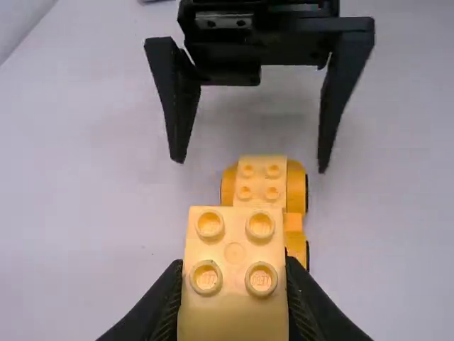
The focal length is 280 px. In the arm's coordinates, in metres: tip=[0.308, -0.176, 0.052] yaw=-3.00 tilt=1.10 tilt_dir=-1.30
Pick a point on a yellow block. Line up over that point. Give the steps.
Yellow block: pixel (234, 285)
Going straight down, the gripper lands at: (234, 273)
Offset right in the image ≈ 0.002 m
Offset up in the image ≈ -0.006 m
Image right, in the arm's axes = (cos(yaw), sin(yaw)) = (cos(-3.00), sin(-3.00)) = (-0.990, -0.141)
Image up, in the arm's axes = (-sin(yaw), cos(yaw)) = (0.141, -0.990)
Move = offset right * image right + offset up * image up = 0.002 * (-0.990, -0.141) + (-0.006) * (0.141, -0.990) = (-0.003, 0.006) m
Target = tip + move = (0.308, -0.176) + (-0.003, 0.006) = (0.305, -0.170) m
Distance to move = sqrt((-0.003)^2 + 0.006^2) = 0.007 m
Lined up to begin with (within 0.02 m)? 0.007 < 0.02, so yes
